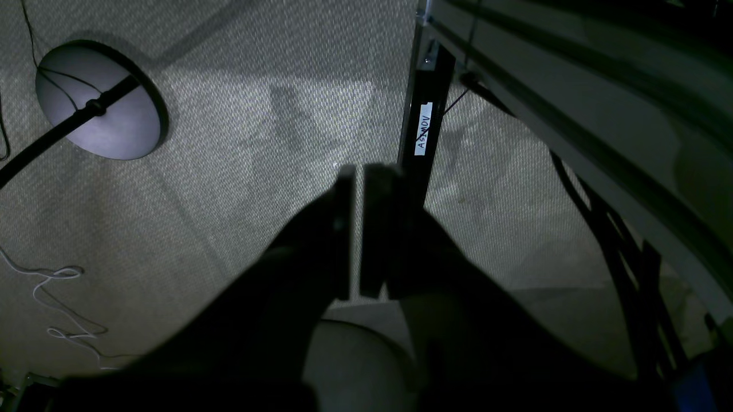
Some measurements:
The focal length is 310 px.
1. camera to pixel column 501, row 151 distance pls
Report lengths in cm. No need to be exact. Don't use digits.
Fifty-nine centimetres.
2. camera to pixel column 127, row 272 distance pls
Report lengths in cm. No need to be exact. Don't use digits.
Seventy-eight centimetres.
3. camera to pixel column 68, row 177 distance pls
Report lengths in cm. No need to be exact. Don't use digits.
Sixty-two centimetres.
4. camera to pixel column 182, row 293 distance pls
Report lengths in cm. No need to be exact. Don't use digits.
Eighty-three centimetres.
5. camera to pixel column 17, row 248 distance pls
Report lengths in cm. No need to be exact. Don't use digits.
Seventy-three centimetres.
6. camera to pixel column 209, row 106 distance pls
Report lengths in cm. No need to be exact. Don't use digits.
Fifty-four centimetres.
7. Compute the depth of pixel column 220, row 184 in camera coordinates. Report lengths in cm. No need to be exact. Don't use digits.
Sixty-three centimetres.
8. How distant is pixel column 127, row 272 from pixel column 182, row 293 in cm? No need to be exact. Don't use digits.
Fourteen centimetres.
